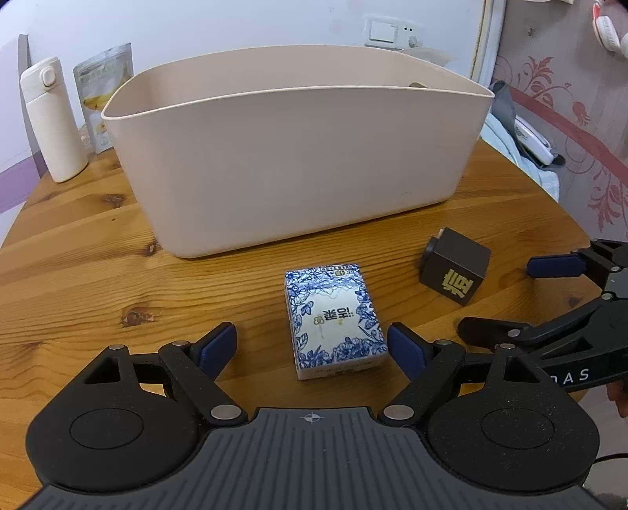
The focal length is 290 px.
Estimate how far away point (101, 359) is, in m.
0.076
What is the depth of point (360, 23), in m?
0.525
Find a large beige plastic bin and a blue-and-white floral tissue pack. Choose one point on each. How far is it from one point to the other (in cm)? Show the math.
Large beige plastic bin: pixel (254, 146), depth ≈ 14.2 cm
Blue-and-white floral tissue pack: pixel (336, 332), depth ≈ 14.9 cm
Difference across the image ≈ 10.5 cm
Depth difference = 14.9 - 14.2 = 0.7 cm
Distance = √(difference across the image² + depth difference²) = √(10.5² + 0.7²) = 10.5 cm
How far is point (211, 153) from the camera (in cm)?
13.7
